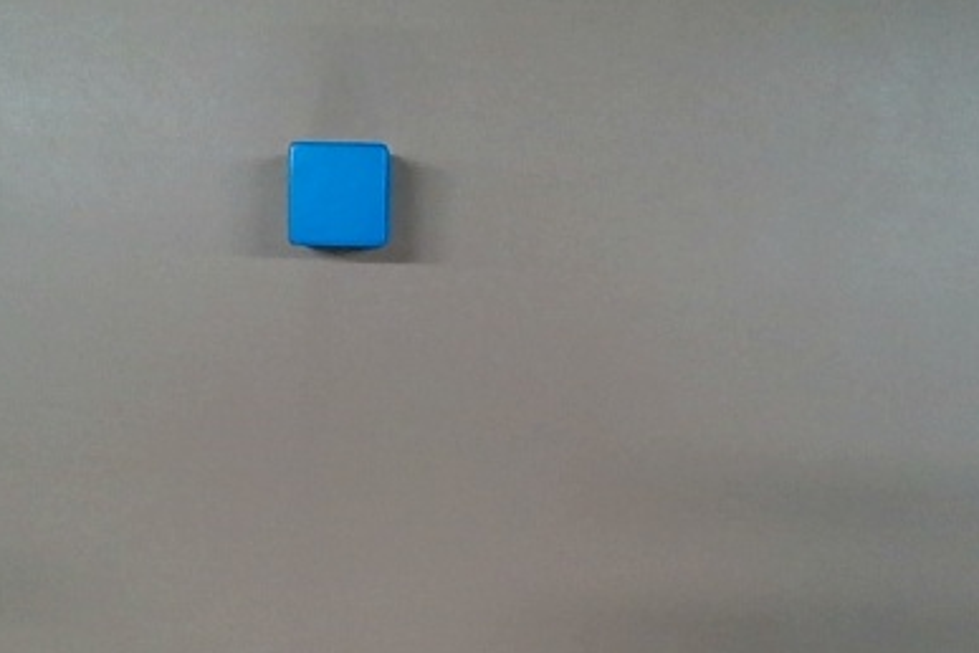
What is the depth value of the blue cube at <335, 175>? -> 47.6 cm.
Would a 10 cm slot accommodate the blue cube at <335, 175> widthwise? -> Yes.
